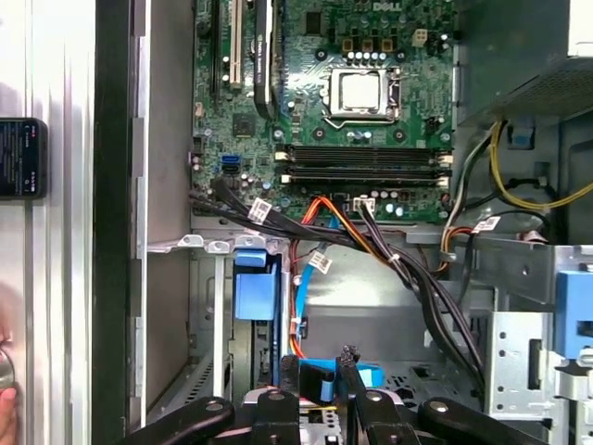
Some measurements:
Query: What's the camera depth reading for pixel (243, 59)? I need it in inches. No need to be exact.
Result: 14
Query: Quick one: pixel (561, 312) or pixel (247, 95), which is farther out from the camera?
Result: pixel (247, 95)
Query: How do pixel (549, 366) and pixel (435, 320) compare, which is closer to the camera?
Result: pixel (549, 366)
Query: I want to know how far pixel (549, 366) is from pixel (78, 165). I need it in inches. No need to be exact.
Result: 17
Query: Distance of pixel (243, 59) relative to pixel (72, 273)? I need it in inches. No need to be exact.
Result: 11
